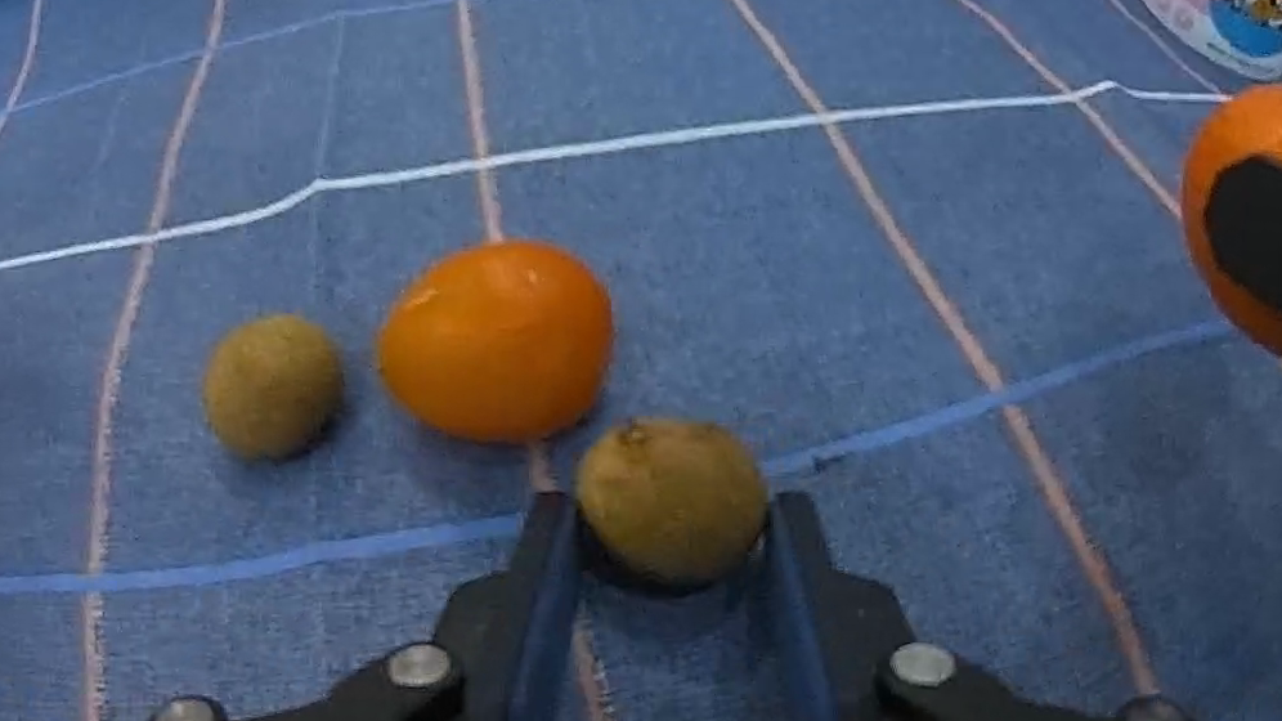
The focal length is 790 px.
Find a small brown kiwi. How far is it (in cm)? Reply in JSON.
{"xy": [669, 500], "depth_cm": 11.0}
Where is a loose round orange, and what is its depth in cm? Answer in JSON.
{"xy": [496, 340], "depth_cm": 12.1}
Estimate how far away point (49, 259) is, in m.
0.157
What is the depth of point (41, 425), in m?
0.127
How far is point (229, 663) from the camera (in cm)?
10.5
